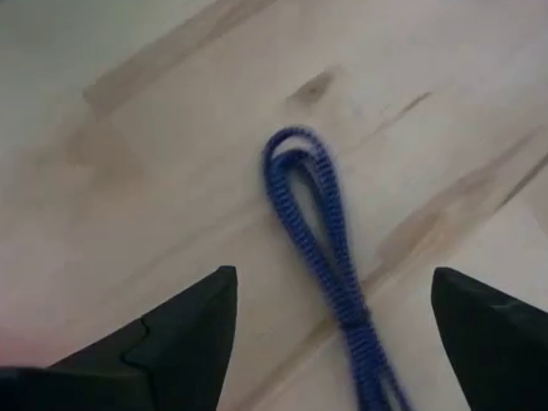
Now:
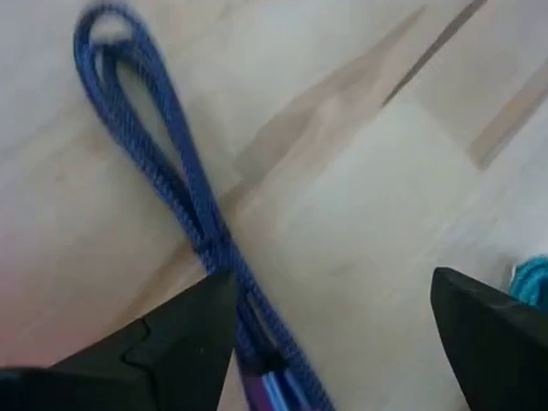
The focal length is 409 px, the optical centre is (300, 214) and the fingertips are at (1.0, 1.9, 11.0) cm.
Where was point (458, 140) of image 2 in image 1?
out of view
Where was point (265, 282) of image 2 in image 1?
[394, 358]
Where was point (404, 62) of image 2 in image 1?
[515, 175]
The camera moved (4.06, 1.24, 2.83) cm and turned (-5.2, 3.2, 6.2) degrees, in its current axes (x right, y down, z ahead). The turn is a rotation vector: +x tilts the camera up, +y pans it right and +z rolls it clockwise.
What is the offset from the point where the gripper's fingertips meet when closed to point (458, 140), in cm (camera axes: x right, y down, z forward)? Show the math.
In image 1: out of view, so can't triangulate
Depth by eye ~ 14.5 cm
Right of the camera = (x - centre x) * depth / focal length = (458 - 300) * 14.5 / 409 = 5.6 cm
Down from the camera = (y - centre y) * depth / focal length = (140 - 214) * 14.5 / 409 = -2.6 cm
From the fingertips = (right, down, depth) - fingertips = (5.6, -2.6, 14.5) - (1.0, 1.9, 11.0) = (4.6, -4.5, 3.5) cm
Between the fingers? no
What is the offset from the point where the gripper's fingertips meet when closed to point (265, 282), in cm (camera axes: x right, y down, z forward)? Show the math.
In image 1: (394, 358)
Lens distortion: small
Corrected for the turn = (394, 358) rotated by (5.2, -3.2, -6.2) degrees = (381, 307)
Shift in x = 381 - 265 = 116 px
Pixels from centre = 381 - 300 = 81 px
Depth = (focal length * move right - pixels from centre * move ahead) / shift = (409 * 4.06 - 81 * 2.83) / 116 = (1660.54 - 229.23) / 116 = 1431.31 / 116 = 12.3 cm
Right of the camera = (x - centre x) * depth / focal length = (265 - 300) * 12.3 / 409 = -1.1 cm
Down from the camera = (y - centre y) * depth / focal length = (282 - 214) * 12.3 / 409 = 2.0 cm
From the fingertips = (right, down, depth) - fingertips = (-1.1, 2.0, 12.3) - (1.0, 1.9, 11.0) = (-2.1, 0.1, 1.3) cm
Between the fingers? maybe
